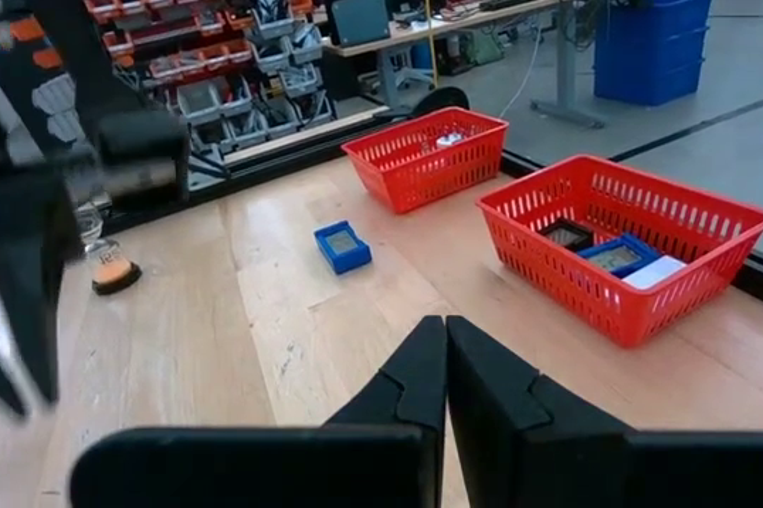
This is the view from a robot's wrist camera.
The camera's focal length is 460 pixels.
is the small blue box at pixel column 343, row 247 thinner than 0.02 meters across No
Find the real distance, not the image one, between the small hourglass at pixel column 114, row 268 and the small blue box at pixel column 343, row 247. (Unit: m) 0.238
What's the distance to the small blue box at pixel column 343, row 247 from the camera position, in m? 0.418
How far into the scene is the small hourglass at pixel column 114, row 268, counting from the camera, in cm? 45.5
